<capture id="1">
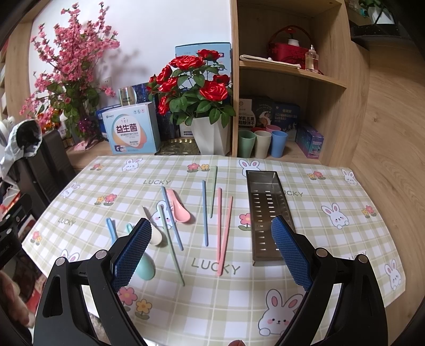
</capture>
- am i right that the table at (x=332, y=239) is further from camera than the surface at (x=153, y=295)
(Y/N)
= Y
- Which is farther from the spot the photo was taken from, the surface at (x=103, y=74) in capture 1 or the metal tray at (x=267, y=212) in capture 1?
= surface at (x=103, y=74) in capture 1
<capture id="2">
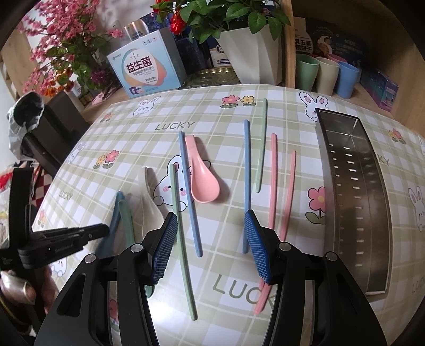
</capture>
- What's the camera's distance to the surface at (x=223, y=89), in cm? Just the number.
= 37.9
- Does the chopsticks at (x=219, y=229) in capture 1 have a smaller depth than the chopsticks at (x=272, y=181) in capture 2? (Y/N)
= N
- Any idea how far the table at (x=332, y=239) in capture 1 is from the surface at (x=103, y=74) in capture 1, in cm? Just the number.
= 139.4
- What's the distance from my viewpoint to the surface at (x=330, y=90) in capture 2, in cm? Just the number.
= 31.9
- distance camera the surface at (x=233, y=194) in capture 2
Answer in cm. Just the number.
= 21.4
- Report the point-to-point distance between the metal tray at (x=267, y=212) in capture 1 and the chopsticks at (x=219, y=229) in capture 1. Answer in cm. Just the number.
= 13.1
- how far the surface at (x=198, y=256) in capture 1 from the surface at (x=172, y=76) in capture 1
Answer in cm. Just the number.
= 49.1
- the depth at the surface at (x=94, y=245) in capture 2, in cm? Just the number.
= 20.9
